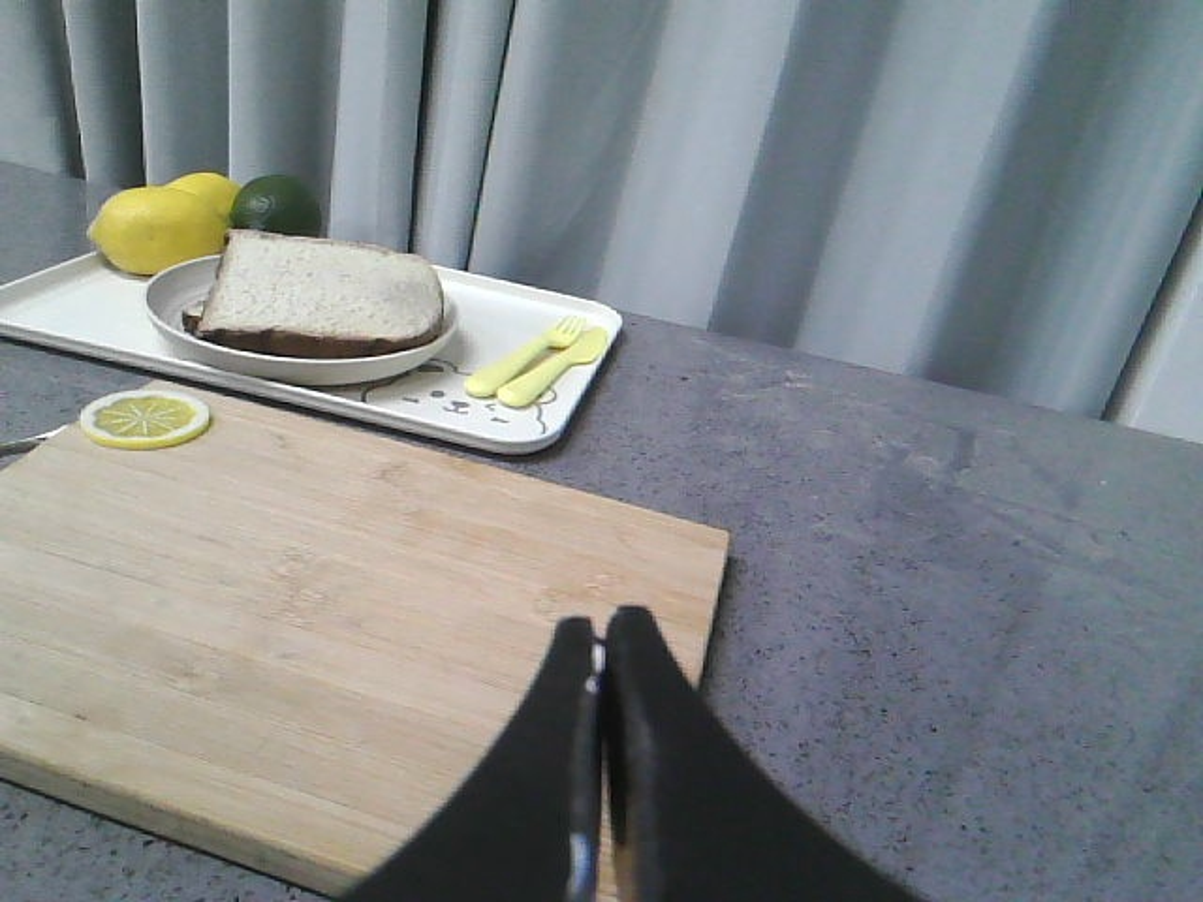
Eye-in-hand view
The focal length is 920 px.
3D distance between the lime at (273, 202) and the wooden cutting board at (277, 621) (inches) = 17.6
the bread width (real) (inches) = 5.4
